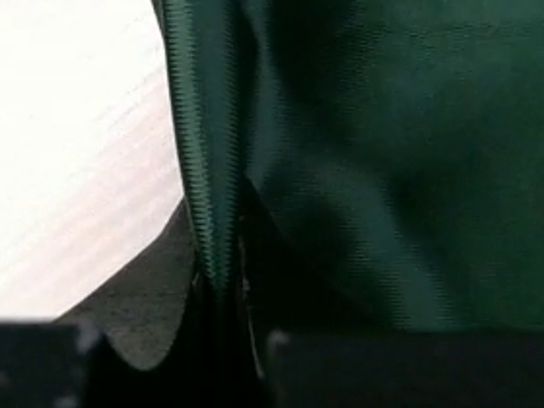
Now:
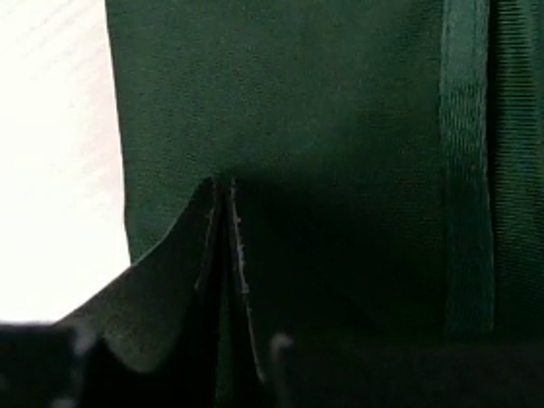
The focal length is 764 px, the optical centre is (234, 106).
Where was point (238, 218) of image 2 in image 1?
on the gripper
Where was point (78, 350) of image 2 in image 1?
on the gripper
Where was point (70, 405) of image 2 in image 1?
on the gripper
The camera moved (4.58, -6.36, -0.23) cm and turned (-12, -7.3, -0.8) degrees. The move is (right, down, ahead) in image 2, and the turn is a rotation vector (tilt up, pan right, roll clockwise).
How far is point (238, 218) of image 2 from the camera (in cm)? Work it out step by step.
Same point in image 1: it moves with the camera, so can't triangulate
Depth by eye ~ 12.0 cm
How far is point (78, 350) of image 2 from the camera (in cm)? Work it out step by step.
Same point in image 1: it moves with the camera, so can't triangulate
Depth by eye ~ 3.5 cm
